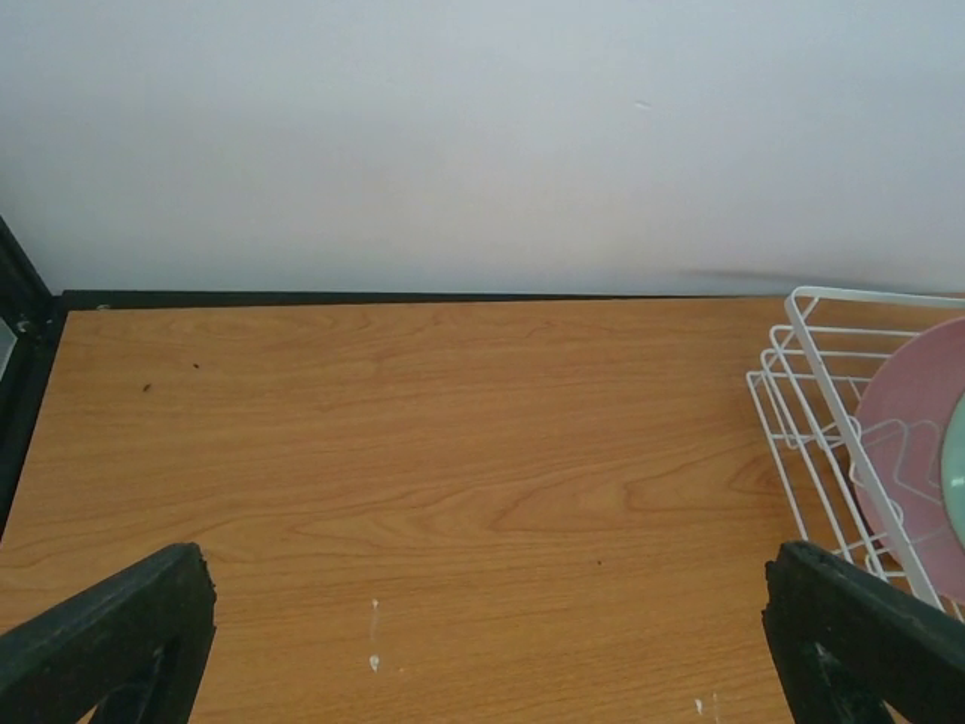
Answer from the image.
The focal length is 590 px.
How much more must the gripper move forward for its fingers to be level with the dish rack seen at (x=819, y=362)?
Estimated 29.9 centimetres.
How far is the dish rack laterally from where the fingertips are?
Close to 23.1 centimetres to the right.
